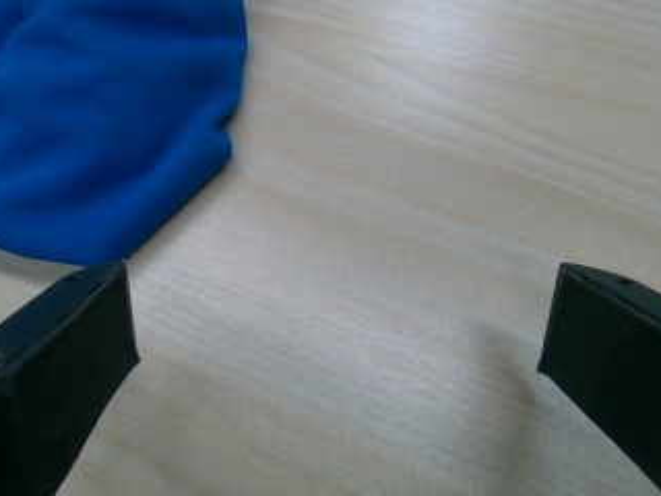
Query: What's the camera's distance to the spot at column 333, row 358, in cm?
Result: Around 10.9 cm.
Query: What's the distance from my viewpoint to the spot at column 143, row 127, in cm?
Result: The depth is 11.6 cm.
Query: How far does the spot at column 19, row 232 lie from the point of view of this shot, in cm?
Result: I'd say 10.6 cm.
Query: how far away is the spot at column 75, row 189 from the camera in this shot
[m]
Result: 0.109 m, roughly.
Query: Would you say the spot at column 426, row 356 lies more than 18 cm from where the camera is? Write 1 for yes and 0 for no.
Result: 0
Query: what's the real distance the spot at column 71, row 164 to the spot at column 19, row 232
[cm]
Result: I get 2.1 cm.
